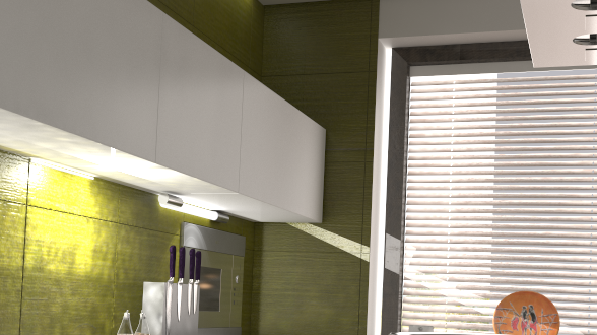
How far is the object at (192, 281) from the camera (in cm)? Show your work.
Edges: (192, 248), (192, 315)
Actual size ≈ 23.7 cm
Apparent size = 315 - 248 = 67 px
Focal length ≈ 900 px
Distance from the camera = focal length · actual size / apparent size = 900 · 23.7 / 67 = 318.4 cm
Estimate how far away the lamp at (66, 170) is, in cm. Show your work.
Edges: (29, 159), (95, 177)
Actual size ≈ 20.2 cm
Apparent size = √((95 - 29)² + (177 - 159)²) = 68 px
Distance from the camera = focal length · actual size / apparent size = 900 · 20.2 / 68 = 267.4 cm
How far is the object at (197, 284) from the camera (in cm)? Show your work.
Edges: (198, 249), (196, 313)
Actual size ≈ 23.0 cm
Apparent size = √((198 - 196)² + (313 - 249)²) = 64 px
Distance from the camera = focal length · actual size / apparent size = 900 · 23.0 / 64 = 323.4 cm
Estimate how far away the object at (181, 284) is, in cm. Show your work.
Edges: (180, 248), (180, 321)
Actual size ≈ 25.4 cm
Apparent size = 321 - 248 = 73 px
Distance from the camera = focal length · actual size / apparent size = 900 · 25.4 / 73 = 313.2 cm
